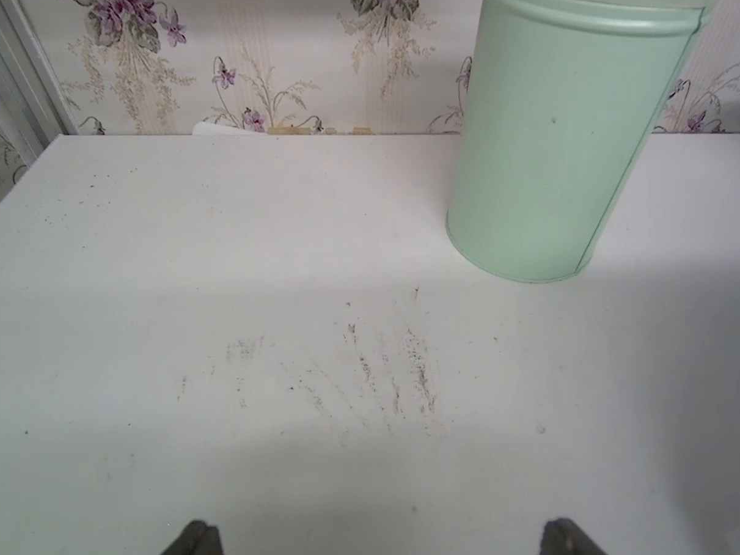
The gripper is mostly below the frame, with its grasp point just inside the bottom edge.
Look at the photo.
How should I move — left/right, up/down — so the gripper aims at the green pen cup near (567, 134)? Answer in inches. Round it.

In the wrist camera view, aligning the jaws with the green pen cup near (567, 134) takes a move of 4 inches to the right and 3 inches up.

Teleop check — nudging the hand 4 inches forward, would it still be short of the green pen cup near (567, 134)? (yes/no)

Yes

